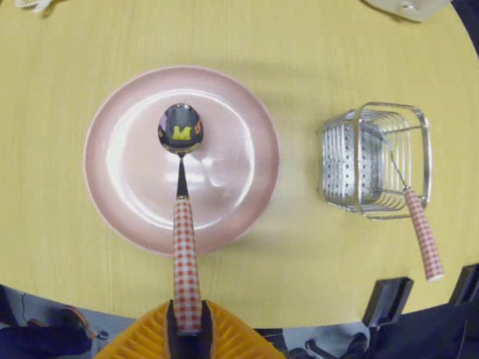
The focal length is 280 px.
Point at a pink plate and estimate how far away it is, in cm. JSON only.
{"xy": [122, 206], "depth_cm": 29.3}
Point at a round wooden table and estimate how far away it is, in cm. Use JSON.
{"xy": [10, 129], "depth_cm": 30.8}
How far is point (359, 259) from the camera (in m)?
0.282
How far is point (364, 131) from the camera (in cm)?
26.8
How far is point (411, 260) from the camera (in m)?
0.273
